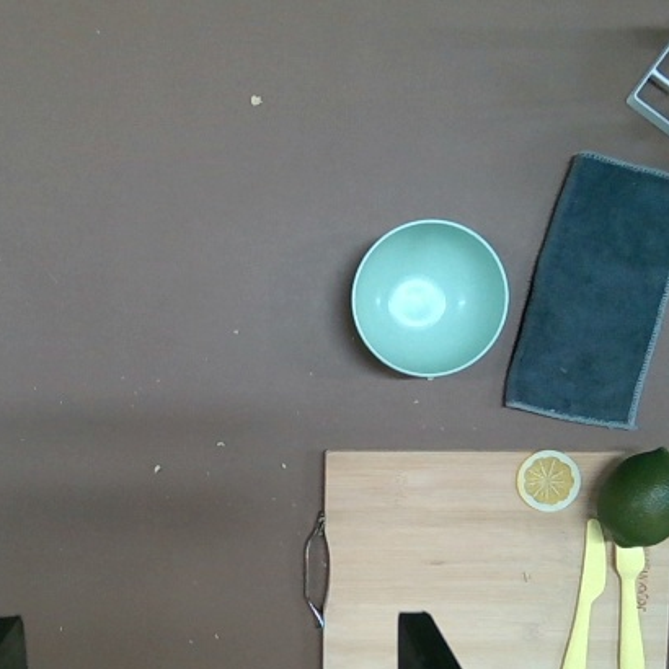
Input: Answer with the object that is smaller in real life, the blue bowl at (x=431, y=286) or the slice.
Output: the slice
Input: Moving the slice toward the blue bowl at (x=431, y=286): is that a move to the left or to the right in this view?
Output: left
Input: Versus the cutting board at (x=431, y=531), is the slice further right or further left in the image?
Output: right
Input: Which way, up or down in the image, would the slice have to slide to end up at the blue bowl at (x=431, y=286)?
Output: up
Input: Which way in the image, up or down, should the robot move the cutting board at (x=431, y=531) to put it at the blue bowl at (x=431, y=286)?
Output: up
